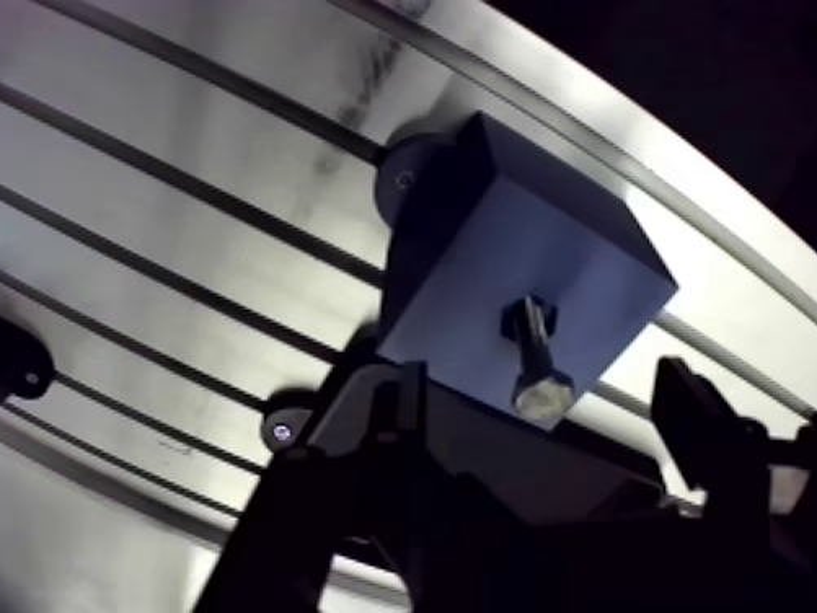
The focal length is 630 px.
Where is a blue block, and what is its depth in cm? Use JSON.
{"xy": [511, 230], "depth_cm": 18.6}
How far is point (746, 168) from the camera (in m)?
1.212
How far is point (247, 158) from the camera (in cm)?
24.3
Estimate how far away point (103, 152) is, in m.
0.239
